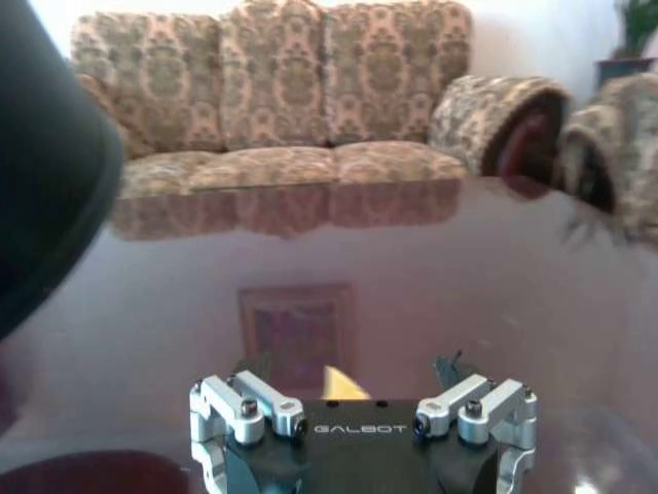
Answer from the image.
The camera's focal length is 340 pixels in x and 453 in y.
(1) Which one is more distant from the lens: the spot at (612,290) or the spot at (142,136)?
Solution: spot at (142,136)
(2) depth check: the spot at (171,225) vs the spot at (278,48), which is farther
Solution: spot at (278,48)
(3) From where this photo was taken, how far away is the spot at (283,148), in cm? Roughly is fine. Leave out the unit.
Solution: 160
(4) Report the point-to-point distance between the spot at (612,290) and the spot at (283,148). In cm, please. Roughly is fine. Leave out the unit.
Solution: 138
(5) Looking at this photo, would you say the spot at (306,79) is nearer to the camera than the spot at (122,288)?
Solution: No
